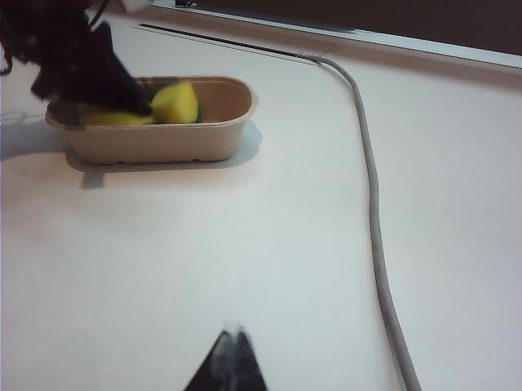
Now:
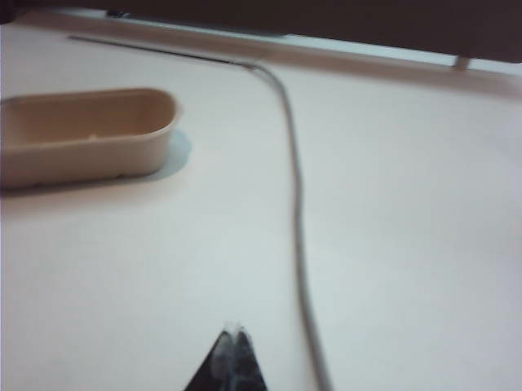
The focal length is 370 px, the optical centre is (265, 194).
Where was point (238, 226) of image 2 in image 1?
[311, 219]
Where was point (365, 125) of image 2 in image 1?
[441, 127]
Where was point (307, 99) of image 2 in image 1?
[378, 96]
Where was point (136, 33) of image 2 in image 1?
[205, 24]
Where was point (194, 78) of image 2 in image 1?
[262, 70]
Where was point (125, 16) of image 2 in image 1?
[193, 6]
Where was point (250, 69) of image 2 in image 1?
[318, 63]
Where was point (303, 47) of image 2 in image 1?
[372, 44]
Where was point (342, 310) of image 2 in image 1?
[424, 315]
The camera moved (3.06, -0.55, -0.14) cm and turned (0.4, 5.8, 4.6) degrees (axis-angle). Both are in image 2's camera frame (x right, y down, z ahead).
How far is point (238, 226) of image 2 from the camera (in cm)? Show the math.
Match in image 1: (311, 219)
Lens distortion: small
Corrected for the turn = (311, 219) rotated by (-0.4, -5.8, -4.6) degrees = (275, 219)
Disparity in x = 275 - 238 = 37 px
Pixels from centre = 275 - 265 = 10 px
Depth = (focal length × move right - pixels from centre × move ahead) / disparity = (370 × 3.06 - 10 × (-0.14)) / 37 = (1132.2 - (-1.4)) / 37 = 1133.6 / 37 = 30.6 cm
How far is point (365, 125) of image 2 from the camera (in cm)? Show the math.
Match in image 1: (441, 127)
Lens distortion: small
Corrected for the turn = (441, 127) rotated by (-0.4, -5.8, -4.6) degrees = (391, 120)
Disparity in x = 391 - 365 = 26 px
Pixels from centre = 391 - 265 = 126 px
Depth = (focal length × move right - pixels from centre × move ahead) / disparity = (370 × 3.06 - 126 × (-0.14)) / 26 = (1132.2 - (-17.64)) / 26 = 1149.84 / 26 = 44.2 cm
